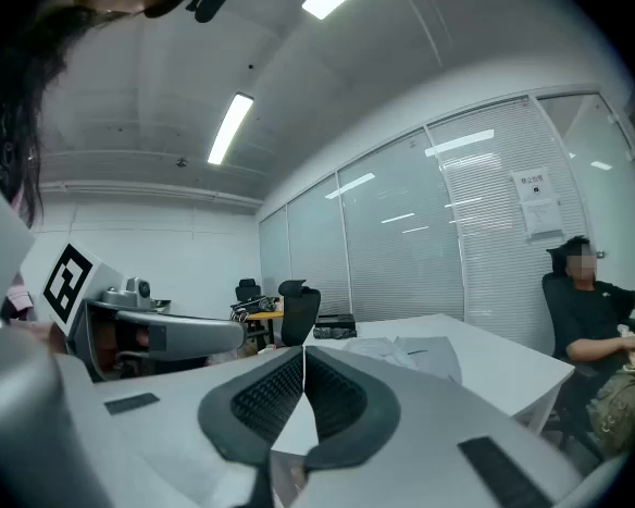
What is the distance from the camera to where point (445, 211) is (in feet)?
3.735

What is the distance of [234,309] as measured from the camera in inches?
63.74

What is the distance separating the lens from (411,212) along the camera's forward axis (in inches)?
52.70

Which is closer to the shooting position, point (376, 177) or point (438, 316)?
point (438, 316)

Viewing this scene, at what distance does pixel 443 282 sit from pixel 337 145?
6.413 feet

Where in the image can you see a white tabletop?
[503,376]

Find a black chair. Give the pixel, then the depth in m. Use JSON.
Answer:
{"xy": [299, 307], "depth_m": 1.352}

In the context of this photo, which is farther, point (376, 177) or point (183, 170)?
point (183, 170)

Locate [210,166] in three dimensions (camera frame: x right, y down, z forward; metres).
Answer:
(-1.998, -1.679, 2.575)

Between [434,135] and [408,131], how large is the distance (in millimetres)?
255

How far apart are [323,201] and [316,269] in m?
0.885

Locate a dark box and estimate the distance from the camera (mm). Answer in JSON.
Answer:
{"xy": [338, 320], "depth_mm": 998}

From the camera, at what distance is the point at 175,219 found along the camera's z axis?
7.854ft

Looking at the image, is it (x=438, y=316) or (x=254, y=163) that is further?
(x=254, y=163)

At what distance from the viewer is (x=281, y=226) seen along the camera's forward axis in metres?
2.775

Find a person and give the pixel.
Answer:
(596, 322)

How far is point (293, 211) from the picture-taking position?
2.556 meters

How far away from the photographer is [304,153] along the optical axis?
7.782 feet

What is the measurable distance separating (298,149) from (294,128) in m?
0.439

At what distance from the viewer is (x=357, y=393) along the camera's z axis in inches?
2.16

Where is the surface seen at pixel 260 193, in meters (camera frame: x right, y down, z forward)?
(-1.226, -1.335, 3.350)
